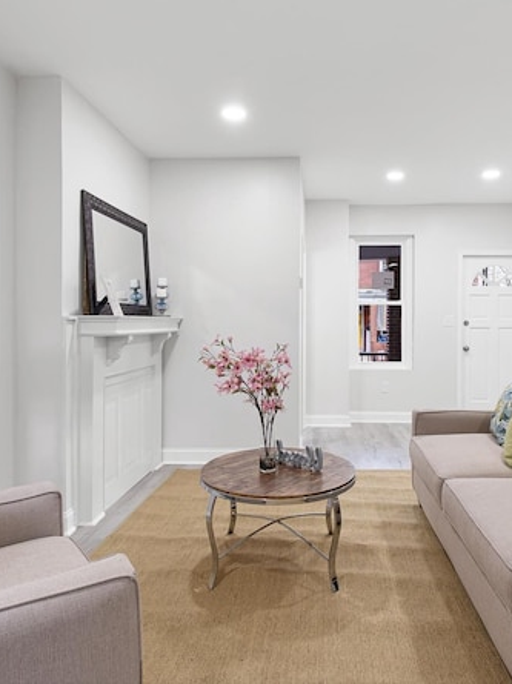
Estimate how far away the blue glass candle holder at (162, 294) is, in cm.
410.9
